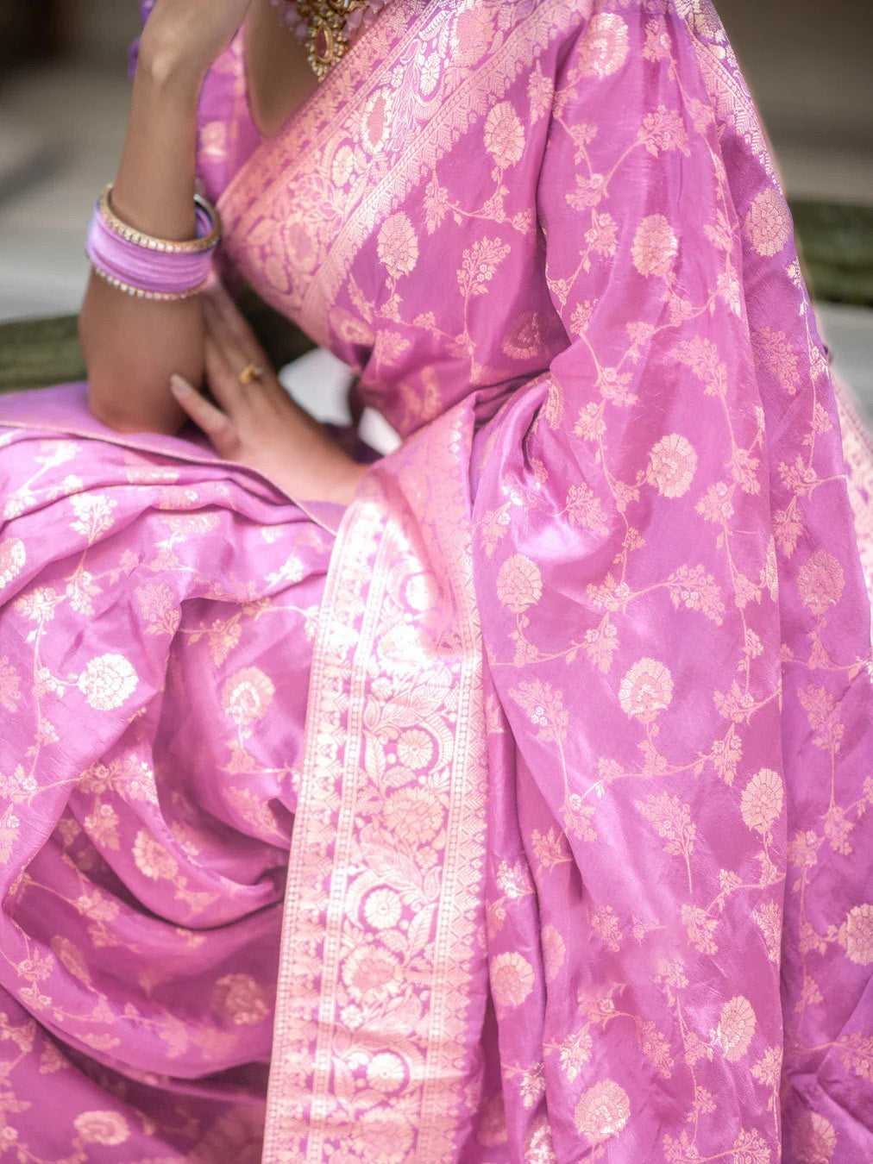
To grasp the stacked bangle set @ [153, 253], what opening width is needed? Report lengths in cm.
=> 6.8 cm
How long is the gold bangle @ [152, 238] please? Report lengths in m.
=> 0.064 m
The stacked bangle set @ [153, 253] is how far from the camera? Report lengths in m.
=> 0.888 m
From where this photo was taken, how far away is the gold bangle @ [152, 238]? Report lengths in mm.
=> 884 mm
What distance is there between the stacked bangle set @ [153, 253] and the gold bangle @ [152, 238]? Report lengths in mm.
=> 8 mm
